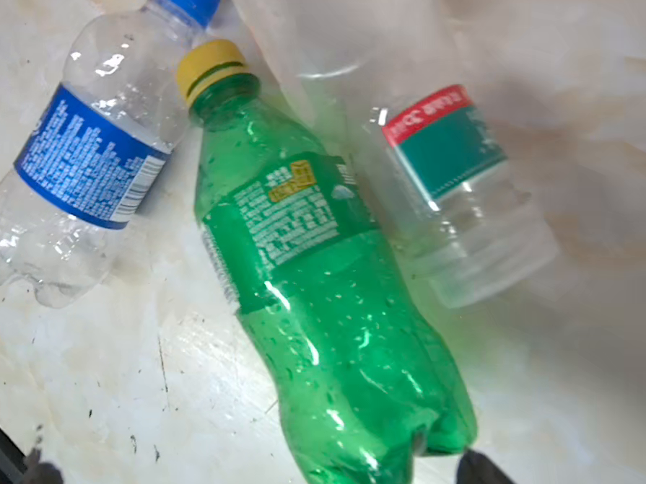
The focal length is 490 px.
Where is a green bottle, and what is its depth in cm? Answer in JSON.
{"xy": [372, 392], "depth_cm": 14.9}
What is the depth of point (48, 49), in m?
0.296
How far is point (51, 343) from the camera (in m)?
0.277
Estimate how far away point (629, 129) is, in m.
0.167
